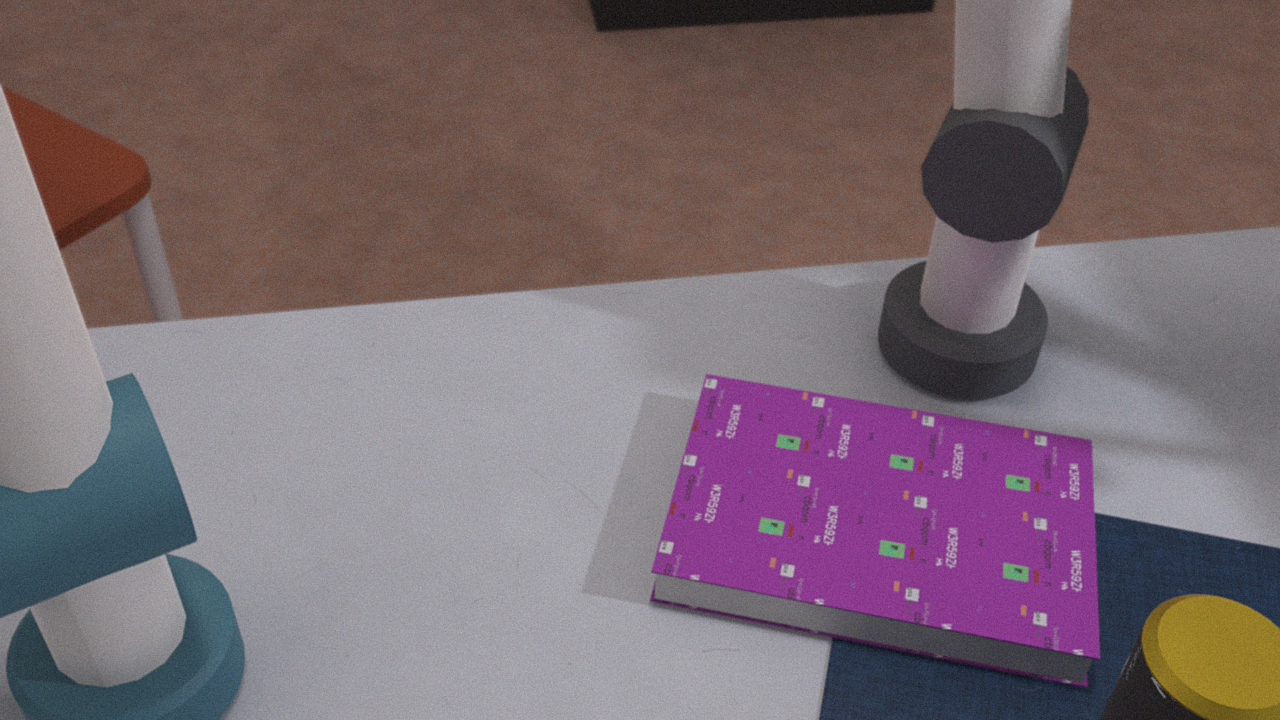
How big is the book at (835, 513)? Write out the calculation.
Real span ~ 19.9 cm
Opposite edges: (676, 482), (1096, 565)
Apparent span = sqrt((1096 - 676)**2 + (565 - 482)**2) = 428 px
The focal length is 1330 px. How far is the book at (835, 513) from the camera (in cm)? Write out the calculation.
Distance = focal length * real span / apparent span = 1330 * 19.9 / 428 = 61.8 cm
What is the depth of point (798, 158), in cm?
209.4
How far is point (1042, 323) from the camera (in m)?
0.721
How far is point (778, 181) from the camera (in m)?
2.046
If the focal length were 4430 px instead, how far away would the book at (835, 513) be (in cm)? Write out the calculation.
Distance = focal length * real span / apparent span = 4430 * 19.9 / 428 = 206.0 cm
